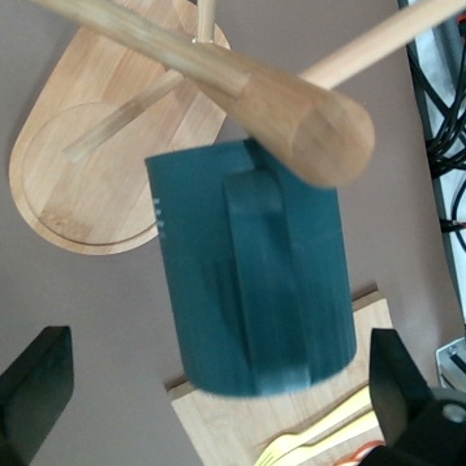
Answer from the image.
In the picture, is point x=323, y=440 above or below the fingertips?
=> Below
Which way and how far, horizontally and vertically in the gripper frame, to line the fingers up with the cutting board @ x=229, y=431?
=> Left by 1.4 cm / down by 24.0 cm
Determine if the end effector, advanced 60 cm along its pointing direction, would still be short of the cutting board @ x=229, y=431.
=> No
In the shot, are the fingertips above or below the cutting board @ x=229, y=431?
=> Above
